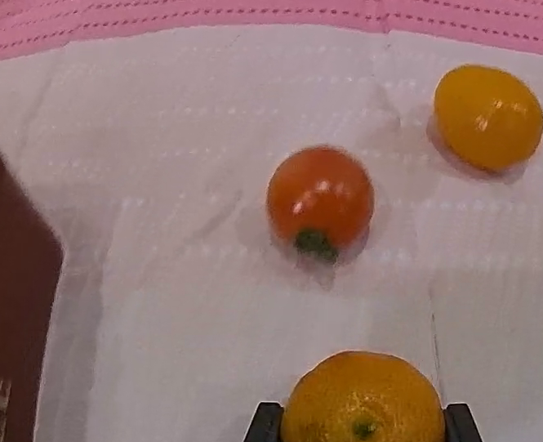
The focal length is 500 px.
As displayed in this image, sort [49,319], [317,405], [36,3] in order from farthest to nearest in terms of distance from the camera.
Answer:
1. [36,3]
2. [49,319]
3. [317,405]

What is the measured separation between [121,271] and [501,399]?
118 millimetres

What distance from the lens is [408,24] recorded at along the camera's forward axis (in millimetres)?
216

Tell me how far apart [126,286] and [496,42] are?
18.9 cm

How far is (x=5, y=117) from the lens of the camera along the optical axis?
0.20m

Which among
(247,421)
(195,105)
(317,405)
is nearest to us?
(317,405)

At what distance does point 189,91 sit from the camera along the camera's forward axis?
0.20 m

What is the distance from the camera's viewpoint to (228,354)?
134mm

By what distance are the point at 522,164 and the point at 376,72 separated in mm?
69

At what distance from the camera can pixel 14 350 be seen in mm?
122

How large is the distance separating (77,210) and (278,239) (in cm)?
7.2

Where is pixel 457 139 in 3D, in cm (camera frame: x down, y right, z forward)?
(-2.8, 6.1, 15.8)

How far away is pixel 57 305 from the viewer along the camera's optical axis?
0.15 m

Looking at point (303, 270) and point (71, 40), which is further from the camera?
point (71, 40)

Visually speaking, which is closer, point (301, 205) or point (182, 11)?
point (301, 205)

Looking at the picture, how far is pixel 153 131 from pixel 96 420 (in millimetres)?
105

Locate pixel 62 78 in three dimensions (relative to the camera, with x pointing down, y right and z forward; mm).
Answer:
(-67, -98, 213)

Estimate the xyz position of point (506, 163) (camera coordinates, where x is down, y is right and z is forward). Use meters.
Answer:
(-0.021, 0.077, 0.154)

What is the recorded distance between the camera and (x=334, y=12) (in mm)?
225

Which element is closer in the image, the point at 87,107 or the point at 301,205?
the point at 301,205

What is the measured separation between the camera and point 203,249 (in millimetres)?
154

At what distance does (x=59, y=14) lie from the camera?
252 mm

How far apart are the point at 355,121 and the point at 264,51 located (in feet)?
0.19
